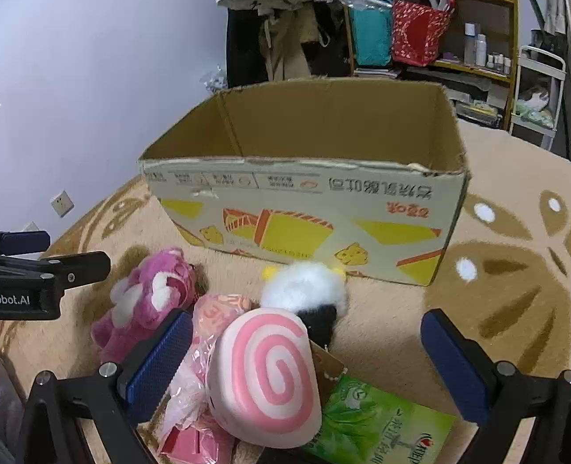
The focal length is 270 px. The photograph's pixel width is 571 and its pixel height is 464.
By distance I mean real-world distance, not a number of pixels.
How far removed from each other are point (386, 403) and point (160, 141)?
0.879 feet

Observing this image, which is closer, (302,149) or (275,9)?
(302,149)

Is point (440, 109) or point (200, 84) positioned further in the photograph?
point (200, 84)

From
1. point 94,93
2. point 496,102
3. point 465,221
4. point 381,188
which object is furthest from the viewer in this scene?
point 94,93

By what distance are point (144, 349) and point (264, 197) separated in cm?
12.3

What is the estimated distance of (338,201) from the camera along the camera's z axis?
15.7 cm

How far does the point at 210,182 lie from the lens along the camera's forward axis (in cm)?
18.4

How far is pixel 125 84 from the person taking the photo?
2.934ft

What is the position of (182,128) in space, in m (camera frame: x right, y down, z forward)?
(-0.106, -0.103, 0.247)

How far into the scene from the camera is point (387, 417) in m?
0.115

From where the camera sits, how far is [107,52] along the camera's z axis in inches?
30.12

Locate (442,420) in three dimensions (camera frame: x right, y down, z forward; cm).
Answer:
(8.4, 10.5, 10.4)

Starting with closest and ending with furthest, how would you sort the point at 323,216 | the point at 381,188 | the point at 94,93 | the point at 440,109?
the point at 381,188
the point at 323,216
the point at 440,109
the point at 94,93

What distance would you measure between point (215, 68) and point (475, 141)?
1236mm

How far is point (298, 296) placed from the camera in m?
0.167

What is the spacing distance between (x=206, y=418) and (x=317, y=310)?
10.3cm

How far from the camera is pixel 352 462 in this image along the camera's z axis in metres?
0.102

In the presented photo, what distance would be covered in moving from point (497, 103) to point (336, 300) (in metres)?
1.128

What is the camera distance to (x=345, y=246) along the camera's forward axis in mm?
189

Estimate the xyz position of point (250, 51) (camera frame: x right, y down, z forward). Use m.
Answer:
(-0.161, -0.754, 0.961)

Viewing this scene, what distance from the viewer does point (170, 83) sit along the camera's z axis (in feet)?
3.407

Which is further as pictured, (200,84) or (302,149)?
(200,84)

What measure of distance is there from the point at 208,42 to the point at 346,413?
143.8 cm
